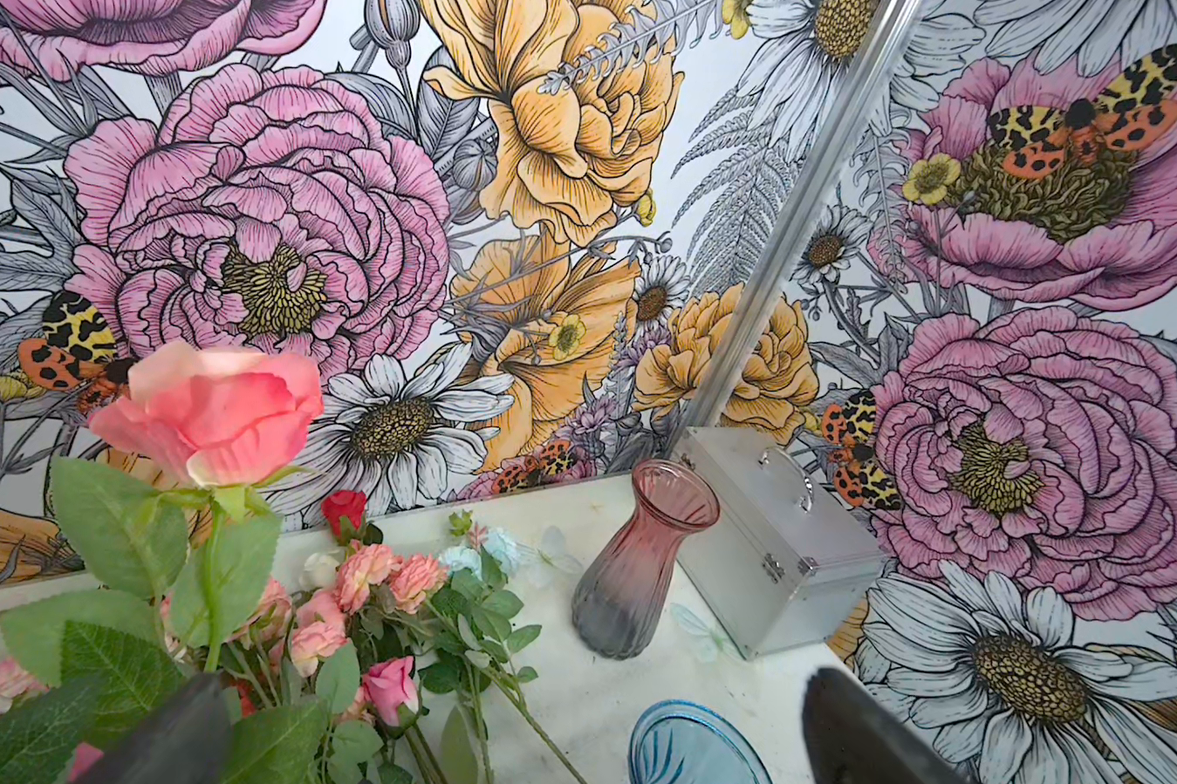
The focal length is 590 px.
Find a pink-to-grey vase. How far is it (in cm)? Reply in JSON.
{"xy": [619, 590], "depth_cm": 66.8}
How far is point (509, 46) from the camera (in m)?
0.56
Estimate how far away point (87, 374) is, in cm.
52.5
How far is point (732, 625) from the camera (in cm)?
78.4
